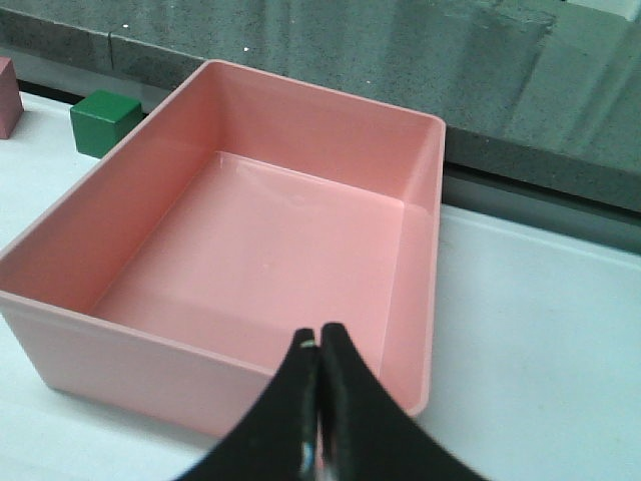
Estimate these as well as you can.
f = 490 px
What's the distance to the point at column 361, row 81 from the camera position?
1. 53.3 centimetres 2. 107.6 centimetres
1
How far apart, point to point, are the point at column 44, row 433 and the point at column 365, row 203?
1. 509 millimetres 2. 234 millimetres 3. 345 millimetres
3
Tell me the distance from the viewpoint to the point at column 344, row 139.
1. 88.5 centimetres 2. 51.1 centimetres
2
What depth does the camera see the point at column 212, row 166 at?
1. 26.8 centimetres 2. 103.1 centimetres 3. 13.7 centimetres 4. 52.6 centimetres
4
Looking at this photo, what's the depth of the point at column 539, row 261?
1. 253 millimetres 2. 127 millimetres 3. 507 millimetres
3
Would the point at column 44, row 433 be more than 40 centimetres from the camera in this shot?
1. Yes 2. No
2
